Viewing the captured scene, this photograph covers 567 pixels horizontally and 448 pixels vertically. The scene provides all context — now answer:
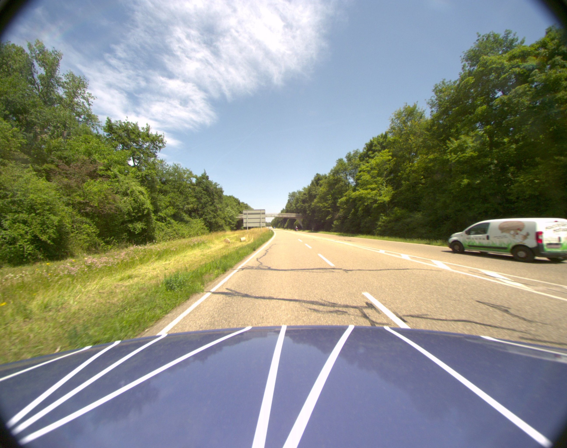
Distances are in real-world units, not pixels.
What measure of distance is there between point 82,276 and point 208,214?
128 ft

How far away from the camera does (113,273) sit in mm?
7307

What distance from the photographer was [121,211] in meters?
18.2

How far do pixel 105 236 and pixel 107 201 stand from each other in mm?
2850

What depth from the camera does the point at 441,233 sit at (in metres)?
18.7

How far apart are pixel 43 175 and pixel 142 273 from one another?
48.2 ft

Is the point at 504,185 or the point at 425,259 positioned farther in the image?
the point at 504,185

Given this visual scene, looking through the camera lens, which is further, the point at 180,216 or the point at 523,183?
the point at 180,216

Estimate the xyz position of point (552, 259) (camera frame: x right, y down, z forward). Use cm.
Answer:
(912, 115, 679)

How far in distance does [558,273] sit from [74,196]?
23.7 m

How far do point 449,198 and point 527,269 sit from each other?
1152 centimetres

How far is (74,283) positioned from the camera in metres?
5.25

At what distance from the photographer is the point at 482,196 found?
14.9 metres

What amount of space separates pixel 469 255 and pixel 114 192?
25832 mm

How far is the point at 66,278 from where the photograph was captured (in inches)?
231

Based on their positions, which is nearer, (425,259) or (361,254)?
(425,259)

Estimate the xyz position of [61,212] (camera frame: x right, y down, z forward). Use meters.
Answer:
(-12.12, -0.76, 10.81)

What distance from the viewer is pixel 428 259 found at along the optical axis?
29.3 feet

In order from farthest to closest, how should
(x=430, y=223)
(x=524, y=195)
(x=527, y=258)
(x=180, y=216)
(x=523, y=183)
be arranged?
1. (x=180, y=216)
2. (x=430, y=223)
3. (x=524, y=195)
4. (x=523, y=183)
5. (x=527, y=258)

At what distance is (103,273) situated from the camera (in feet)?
22.4

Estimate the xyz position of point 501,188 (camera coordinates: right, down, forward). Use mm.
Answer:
(15378, -2643, 14117)

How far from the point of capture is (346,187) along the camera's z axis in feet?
136

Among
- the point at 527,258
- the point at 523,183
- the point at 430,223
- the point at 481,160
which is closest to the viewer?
the point at 527,258
